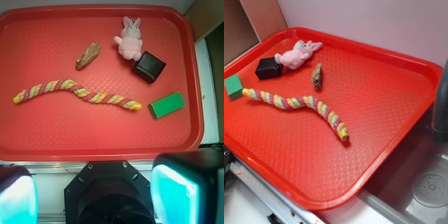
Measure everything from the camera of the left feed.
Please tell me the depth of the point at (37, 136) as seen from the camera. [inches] 10.7 inches
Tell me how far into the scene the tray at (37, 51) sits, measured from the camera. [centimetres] 28.7 centimetres
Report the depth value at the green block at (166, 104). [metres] 0.303 metres
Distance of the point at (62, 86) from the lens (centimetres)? 27.9 centimetres
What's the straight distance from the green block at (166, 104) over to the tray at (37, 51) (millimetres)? 271 millimetres
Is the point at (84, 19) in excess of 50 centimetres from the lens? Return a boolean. false
